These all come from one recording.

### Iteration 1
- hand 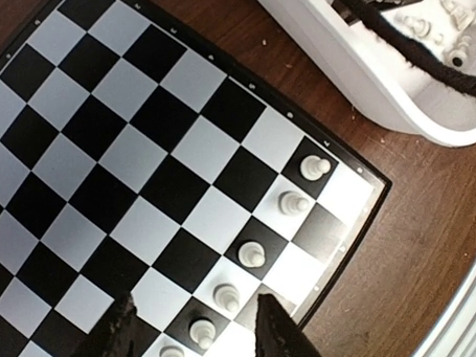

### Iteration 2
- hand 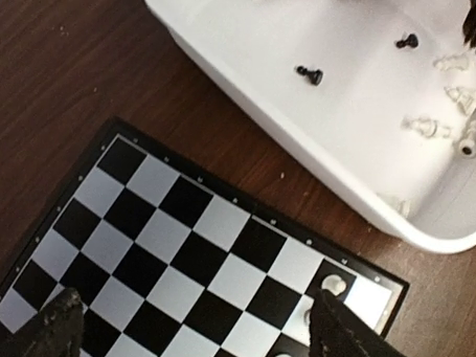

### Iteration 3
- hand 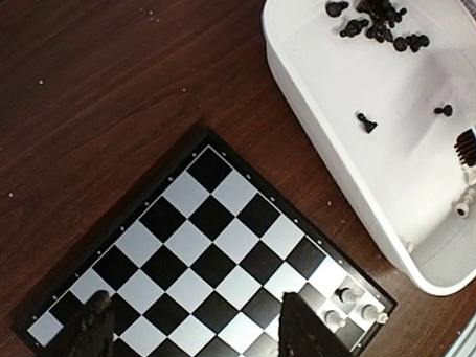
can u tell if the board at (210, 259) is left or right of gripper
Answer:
Right.
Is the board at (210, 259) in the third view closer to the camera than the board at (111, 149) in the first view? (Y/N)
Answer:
N.
